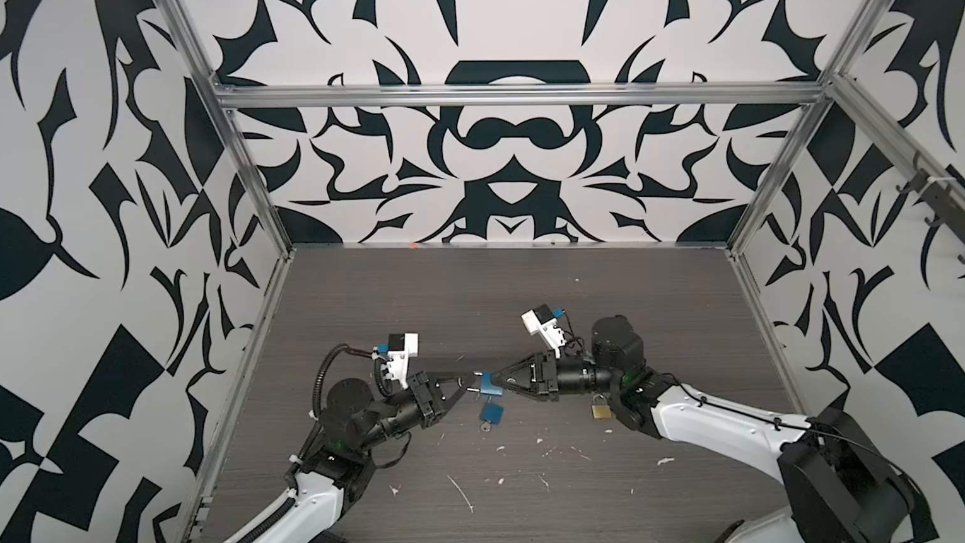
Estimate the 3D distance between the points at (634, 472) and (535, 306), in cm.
37.8
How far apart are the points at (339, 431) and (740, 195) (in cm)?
107.4
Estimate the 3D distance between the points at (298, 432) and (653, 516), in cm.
60.7
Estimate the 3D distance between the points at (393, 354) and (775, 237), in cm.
95.5
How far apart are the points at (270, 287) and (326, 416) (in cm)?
74.2
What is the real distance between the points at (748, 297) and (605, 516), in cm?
69.6
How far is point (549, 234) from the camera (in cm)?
127.6
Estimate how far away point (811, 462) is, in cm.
44.9
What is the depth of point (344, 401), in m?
0.61
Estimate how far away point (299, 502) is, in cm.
54.9
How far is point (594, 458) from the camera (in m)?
0.90
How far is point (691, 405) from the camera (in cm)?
59.3
